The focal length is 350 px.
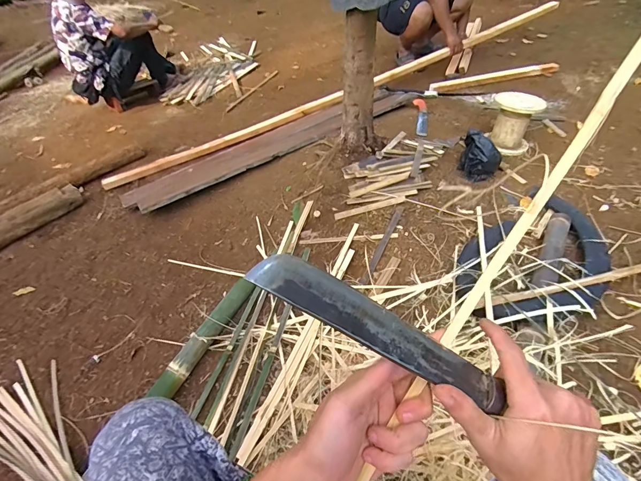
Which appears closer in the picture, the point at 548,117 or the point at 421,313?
the point at 421,313

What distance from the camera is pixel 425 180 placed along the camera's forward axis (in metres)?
1.265

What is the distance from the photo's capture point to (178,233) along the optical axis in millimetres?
1365

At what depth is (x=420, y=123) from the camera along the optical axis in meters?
1.709

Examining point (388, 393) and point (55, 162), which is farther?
point (55, 162)

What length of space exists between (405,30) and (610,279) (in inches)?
76.14

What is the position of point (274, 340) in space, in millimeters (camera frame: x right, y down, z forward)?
(-127, 278, 962)

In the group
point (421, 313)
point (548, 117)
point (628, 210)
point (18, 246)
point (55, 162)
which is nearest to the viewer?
point (421, 313)

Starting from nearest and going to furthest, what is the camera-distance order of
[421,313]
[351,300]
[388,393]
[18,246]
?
[351,300], [388,393], [421,313], [18,246]

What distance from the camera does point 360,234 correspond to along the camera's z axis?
116.0cm

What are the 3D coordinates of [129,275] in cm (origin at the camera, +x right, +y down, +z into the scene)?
(-68.1, 12.3, 123.6)

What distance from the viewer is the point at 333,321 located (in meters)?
0.254

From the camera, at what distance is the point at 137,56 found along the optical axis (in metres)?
2.153

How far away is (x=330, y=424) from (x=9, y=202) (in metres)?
1.940

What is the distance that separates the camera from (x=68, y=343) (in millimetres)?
1059

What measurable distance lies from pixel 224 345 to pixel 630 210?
1.441 meters

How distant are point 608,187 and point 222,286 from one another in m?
1.481

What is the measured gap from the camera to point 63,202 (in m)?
1.563

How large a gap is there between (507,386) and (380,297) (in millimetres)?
730

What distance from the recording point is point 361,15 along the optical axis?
103.8 cm

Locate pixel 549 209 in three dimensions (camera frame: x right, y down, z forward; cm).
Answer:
(80.5, -10.8, 122.3)

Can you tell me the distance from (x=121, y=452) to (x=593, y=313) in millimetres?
1052

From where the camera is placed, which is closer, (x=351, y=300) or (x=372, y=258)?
(x=351, y=300)
